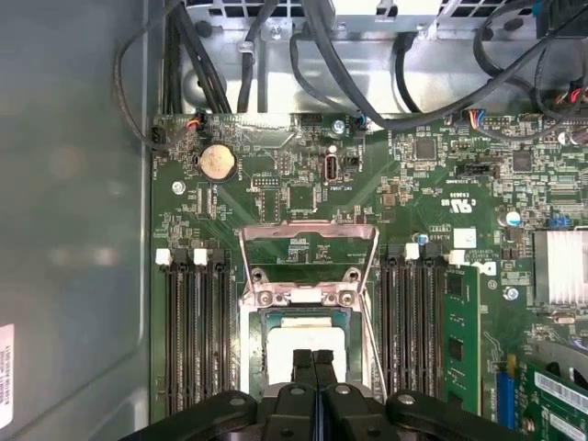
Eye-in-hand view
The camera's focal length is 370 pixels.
Question: So how far away from us is the point at column 36, row 149 in this picture? Answer in cm. Reply in plain English.
Answer: The camera is 11.6cm from the point at column 36, row 149.

Question: Compute the depth of the chip at column 295, row 333 in camera coordinates. Answer in cm. Reply in plain English. (Use "can't see it" if it's out of view.)
Answer: I'd say 20.3cm.

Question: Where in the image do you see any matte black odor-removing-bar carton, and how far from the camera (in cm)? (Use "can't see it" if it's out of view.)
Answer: can't see it

Question: What's the distance to the point at column 141, row 222 from the camera position? Answer in cm. Reply in plain English.
Answer: It's about 20.6cm away.

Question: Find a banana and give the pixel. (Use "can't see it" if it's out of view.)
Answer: can't see it

Question: Guess how far the socket at column 250, row 343 is from the lens. Answer in cm. Reply in plain English. (Use "can't see it" if it's out of view.)
Answer: Approximately 20.9cm.

